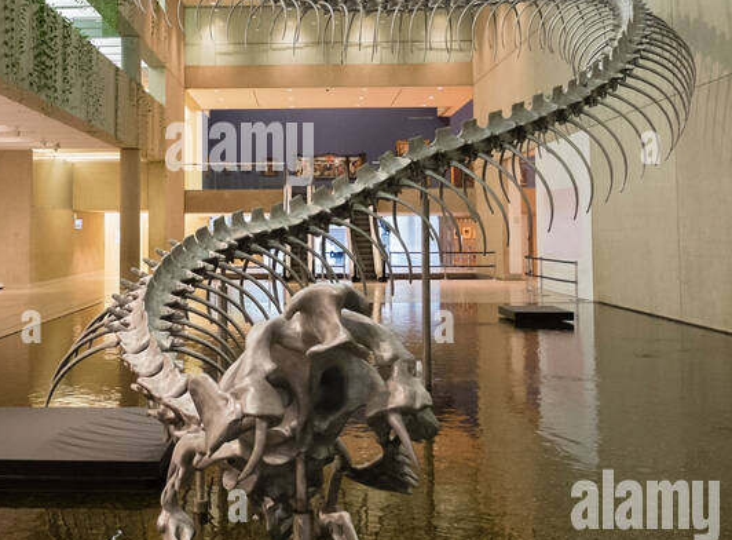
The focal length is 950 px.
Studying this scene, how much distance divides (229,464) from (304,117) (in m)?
30.1

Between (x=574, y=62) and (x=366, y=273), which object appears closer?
(x=366, y=273)

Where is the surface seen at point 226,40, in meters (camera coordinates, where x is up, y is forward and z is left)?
(6.38, 25.79, 3.91)

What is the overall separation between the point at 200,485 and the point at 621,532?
1753 mm

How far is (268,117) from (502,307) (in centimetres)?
2025

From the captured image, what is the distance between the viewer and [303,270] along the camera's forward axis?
515 centimetres

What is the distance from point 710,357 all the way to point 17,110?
10687mm

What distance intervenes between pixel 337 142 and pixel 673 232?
68.0ft

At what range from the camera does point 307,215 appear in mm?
4983

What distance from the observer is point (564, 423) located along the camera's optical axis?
6333 mm

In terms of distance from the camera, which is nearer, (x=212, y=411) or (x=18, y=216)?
(x=212, y=411)

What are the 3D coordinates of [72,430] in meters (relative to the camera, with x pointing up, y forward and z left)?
(-0.88, 5.07, 1.61)

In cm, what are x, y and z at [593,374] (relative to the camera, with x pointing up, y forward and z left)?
(-87, 853, -190)

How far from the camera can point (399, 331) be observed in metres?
12.4

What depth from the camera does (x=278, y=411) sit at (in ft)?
8.20

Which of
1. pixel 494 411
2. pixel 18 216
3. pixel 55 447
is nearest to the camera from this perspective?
pixel 55 447

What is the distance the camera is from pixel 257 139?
31.4 meters

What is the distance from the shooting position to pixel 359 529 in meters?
3.96

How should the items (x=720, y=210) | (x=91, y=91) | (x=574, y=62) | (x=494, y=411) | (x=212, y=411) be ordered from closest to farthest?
(x=212, y=411), (x=494, y=411), (x=574, y=62), (x=720, y=210), (x=91, y=91)

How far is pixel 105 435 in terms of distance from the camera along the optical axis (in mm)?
4974

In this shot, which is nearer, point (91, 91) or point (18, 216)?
point (91, 91)

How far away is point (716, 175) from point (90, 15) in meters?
12.4

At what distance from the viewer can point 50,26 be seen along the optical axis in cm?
1253
